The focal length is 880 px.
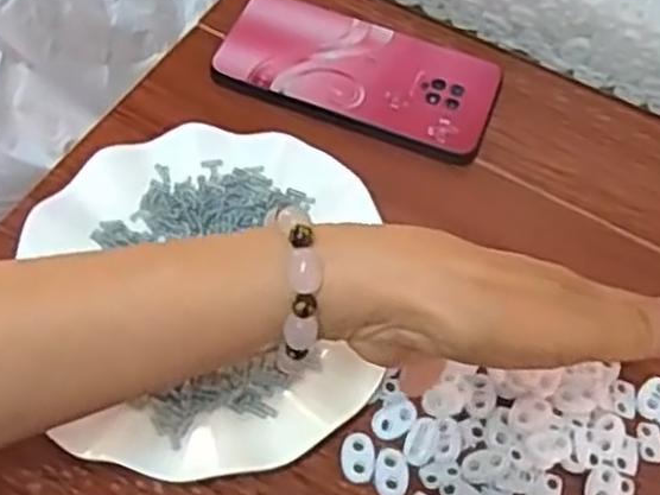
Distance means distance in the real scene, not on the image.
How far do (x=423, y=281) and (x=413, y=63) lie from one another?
0.27m

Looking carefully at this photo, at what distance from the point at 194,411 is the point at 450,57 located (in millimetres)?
264

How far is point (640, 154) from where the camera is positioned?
1.708 ft

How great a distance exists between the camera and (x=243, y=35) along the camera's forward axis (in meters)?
0.52

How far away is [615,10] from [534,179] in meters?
0.10

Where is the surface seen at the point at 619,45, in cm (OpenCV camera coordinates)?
(16.6, -11.6, 49.6)

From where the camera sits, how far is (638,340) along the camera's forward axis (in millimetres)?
294

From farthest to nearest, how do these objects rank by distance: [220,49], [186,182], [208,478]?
[220,49]
[186,182]
[208,478]

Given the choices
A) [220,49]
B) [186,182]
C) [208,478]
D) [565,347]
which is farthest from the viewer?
[220,49]

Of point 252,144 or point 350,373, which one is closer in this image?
point 350,373

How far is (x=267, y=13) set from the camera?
1.752 ft

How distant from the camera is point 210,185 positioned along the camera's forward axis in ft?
1.53

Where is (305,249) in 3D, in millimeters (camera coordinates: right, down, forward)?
(-7, 1, 272)

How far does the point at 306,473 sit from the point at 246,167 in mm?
162

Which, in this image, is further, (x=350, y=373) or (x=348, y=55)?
(x=348, y=55)

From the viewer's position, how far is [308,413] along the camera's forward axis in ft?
1.32

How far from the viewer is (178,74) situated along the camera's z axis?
522 mm

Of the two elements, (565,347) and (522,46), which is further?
(522,46)

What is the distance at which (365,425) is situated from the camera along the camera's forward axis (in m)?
0.41

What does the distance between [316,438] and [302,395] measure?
2.7cm

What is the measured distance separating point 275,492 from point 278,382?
0.05 metres

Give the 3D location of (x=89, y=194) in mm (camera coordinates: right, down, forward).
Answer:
(-123, -28, 451)

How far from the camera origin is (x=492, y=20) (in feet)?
1.74
